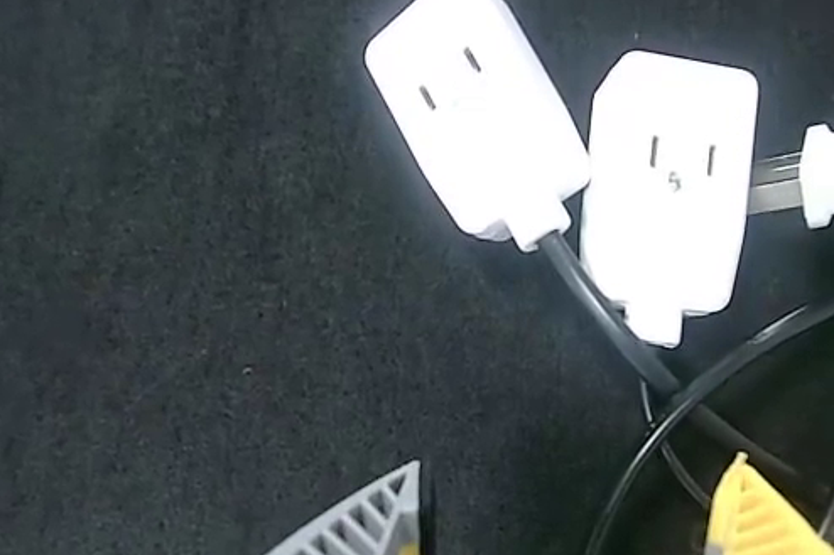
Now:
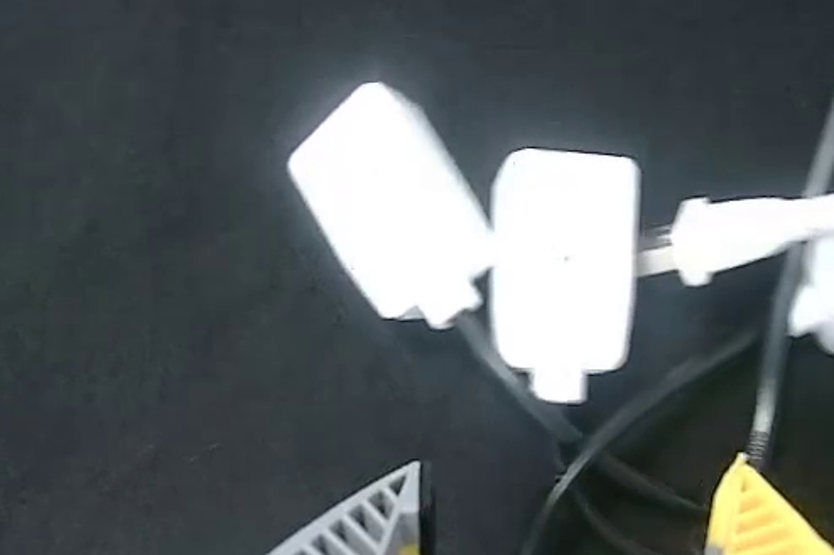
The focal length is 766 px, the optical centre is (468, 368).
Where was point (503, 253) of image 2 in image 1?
[600, 173]
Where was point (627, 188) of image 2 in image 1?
[749, 107]
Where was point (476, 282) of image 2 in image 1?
[567, 202]
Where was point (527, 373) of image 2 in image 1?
[622, 309]
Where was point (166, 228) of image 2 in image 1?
[221, 121]
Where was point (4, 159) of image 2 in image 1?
[48, 33]
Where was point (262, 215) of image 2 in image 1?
[328, 114]
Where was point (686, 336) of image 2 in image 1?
[793, 283]
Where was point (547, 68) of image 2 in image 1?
out of view
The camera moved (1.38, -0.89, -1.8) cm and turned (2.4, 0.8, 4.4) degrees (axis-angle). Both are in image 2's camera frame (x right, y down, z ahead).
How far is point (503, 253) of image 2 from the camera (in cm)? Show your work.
Same point in image 1: (600, 173)
Lens distortion: small
Corrected for the turn = (600, 173) rotated by (-2.4, -0.8, -4.4) degrees = (574, 198)
Shift in x = 574 - 503 = 71 px
Pixels from centre = 574 - 468 = 106 px
Depth = (focal length * move right - pixels from centre * move ahead) / shift = (766 * 1.38 - 106 * (-1.8)) / 71 = (1057.08 - (-190.8)) / 71 = 1247.88 / 71 = 17.6 cm
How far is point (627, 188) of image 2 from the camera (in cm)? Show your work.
Same point in image 1: (749, 107)
Lens distortion: small
Corrected for the turn = (749, 107) rotated by (-2.4, -0.8, -4.4) degrees = (714, 124)
Shift in x = 714 - 627 = 87 px
Pixels from centre = 714 - 468 = 246 px
Depth = (focal length * move right - pixels from centre * move ahead) / shift = (766 * 1.38 - 246 * (-1.8)) / 87 = (1057.08 - (-442.8)) / 87 = 1499.88 / 87 = 17.2 cm
